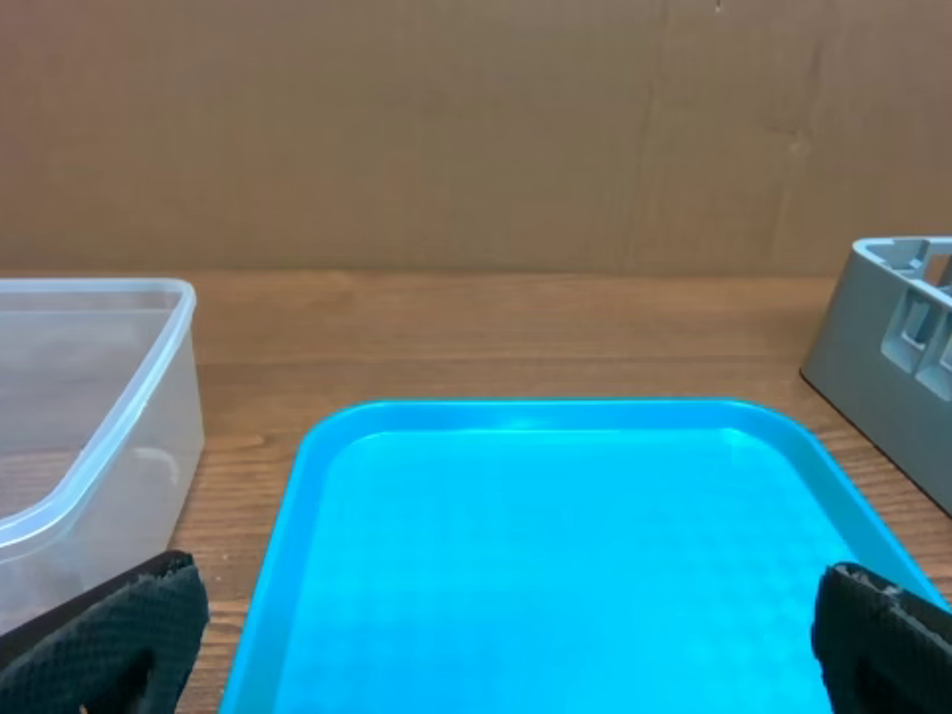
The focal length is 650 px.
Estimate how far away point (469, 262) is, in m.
0.620
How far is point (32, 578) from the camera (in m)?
0.204
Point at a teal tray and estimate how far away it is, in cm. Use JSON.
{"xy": [548, 556], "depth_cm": 31.4}
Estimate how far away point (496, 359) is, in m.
0.475
